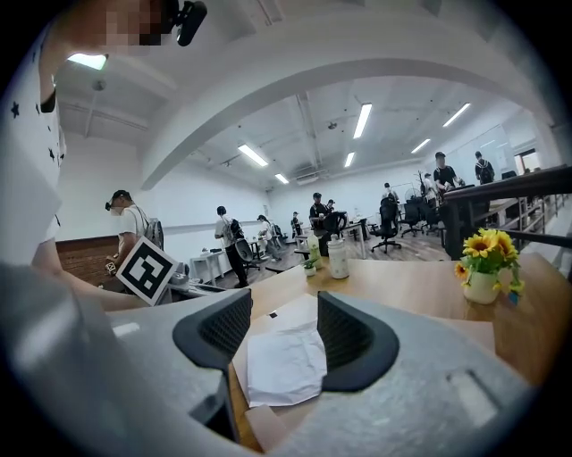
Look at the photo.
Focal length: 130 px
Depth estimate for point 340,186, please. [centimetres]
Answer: Looks like 524 cm.
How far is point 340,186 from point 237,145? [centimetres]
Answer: 415 cm
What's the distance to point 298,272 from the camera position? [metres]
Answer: 0.73 m.
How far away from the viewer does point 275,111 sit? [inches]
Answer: Estimated at 94 in.
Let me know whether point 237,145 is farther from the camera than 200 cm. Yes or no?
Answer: yes
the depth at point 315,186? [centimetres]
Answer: It's roughly 555 cm from the lens.
